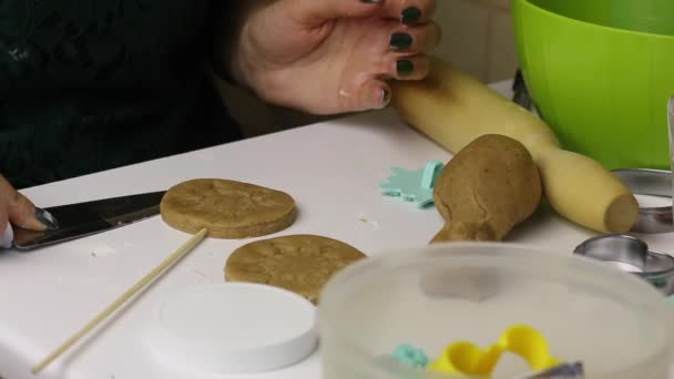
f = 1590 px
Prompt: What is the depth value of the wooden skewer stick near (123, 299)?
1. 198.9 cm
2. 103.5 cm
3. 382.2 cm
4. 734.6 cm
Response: 2. 103.5 cm

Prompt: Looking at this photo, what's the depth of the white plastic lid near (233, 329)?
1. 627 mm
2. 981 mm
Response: 2. 981 mm

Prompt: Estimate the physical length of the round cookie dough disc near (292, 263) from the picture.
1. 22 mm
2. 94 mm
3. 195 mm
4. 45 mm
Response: 2. 94 mm

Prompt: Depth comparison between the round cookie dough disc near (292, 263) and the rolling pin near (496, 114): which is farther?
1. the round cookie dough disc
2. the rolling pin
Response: 2. the rolling pin

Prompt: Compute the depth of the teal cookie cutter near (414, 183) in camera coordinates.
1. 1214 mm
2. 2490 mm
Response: 1. 1214 mm

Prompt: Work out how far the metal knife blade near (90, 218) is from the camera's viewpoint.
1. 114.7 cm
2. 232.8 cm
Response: 1. 114.7 cm

